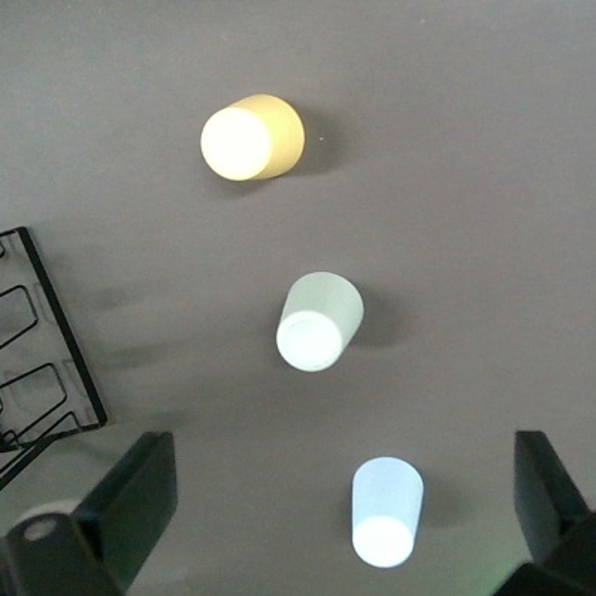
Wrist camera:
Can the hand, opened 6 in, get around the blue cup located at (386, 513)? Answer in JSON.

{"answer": true}

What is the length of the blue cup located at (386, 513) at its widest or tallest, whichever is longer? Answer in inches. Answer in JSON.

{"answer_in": 4.2}

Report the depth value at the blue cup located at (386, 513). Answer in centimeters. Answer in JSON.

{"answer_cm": 54.0}

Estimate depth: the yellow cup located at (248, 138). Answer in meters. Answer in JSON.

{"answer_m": 0.452}

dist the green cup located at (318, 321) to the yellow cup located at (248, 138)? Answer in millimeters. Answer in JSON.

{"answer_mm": 160}

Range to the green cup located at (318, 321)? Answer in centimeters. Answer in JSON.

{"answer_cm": 48.5}

